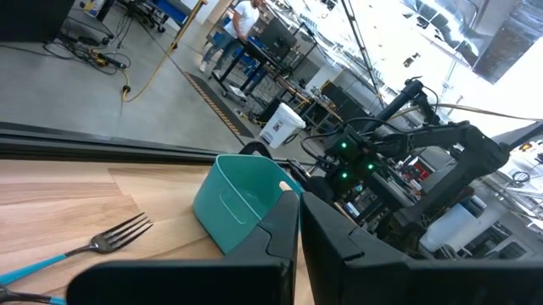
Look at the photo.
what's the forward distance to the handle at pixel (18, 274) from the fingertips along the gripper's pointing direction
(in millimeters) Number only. 51
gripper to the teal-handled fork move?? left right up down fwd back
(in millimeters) left: 163, down: 105 and forward: 112
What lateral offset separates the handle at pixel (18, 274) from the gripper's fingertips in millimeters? left: 186
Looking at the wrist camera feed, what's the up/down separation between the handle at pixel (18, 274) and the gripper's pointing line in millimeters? down: 86
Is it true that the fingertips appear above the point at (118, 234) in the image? yes
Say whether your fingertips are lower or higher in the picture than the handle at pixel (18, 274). higher
